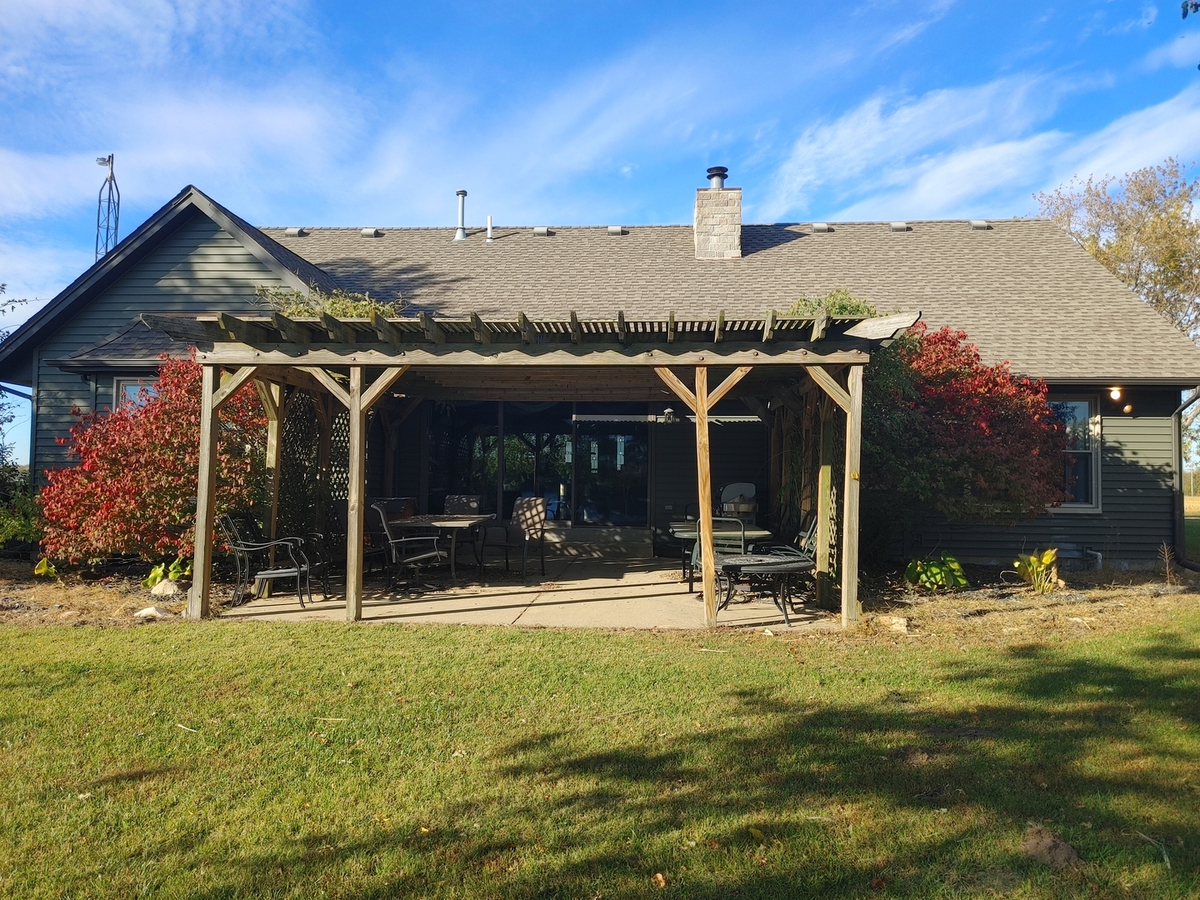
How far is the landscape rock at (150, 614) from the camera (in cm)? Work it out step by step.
Edges: (133, 615), (170, 614)
True span ≈ 35.1 cm
Span in pixels = √((170 - 133)² + (615 - 614)²) = 37 px
Focal length ≈ 900 px
Distance = focal length · true span / span in pixels = 900 · 35.1 / 37 = 853.8 cm
